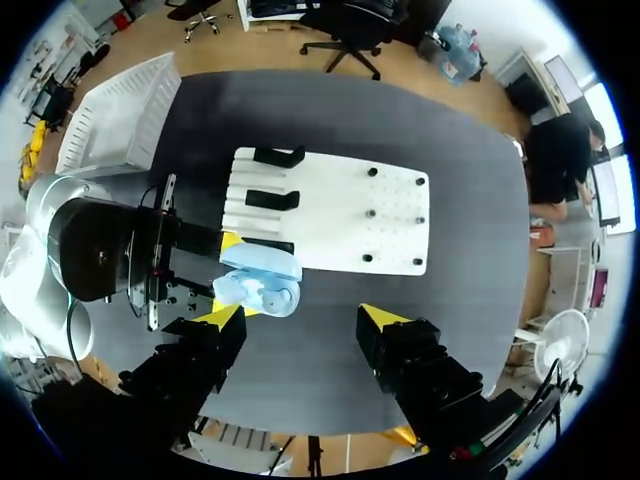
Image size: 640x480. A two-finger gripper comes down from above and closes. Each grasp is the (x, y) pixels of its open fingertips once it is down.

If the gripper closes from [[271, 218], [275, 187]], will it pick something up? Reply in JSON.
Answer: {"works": true}

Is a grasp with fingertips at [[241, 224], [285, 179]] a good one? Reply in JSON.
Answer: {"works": true}

